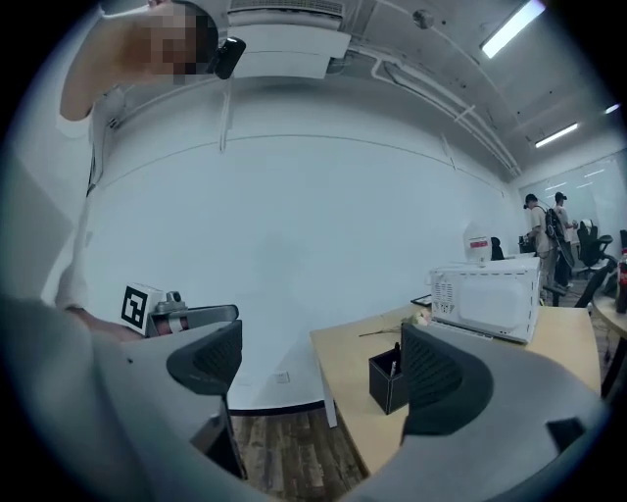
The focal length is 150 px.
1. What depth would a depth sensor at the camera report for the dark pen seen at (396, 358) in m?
0.301 metres
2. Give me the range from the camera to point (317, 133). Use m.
1.032 metres
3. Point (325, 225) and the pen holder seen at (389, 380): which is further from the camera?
Point (325, 225)
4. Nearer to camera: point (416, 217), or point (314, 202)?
Point (314, 202)
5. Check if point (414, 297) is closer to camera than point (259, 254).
No
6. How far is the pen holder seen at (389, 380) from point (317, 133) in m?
1.476 metres
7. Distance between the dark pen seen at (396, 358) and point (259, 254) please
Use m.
0.831 metres
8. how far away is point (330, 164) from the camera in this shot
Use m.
1.023 metres
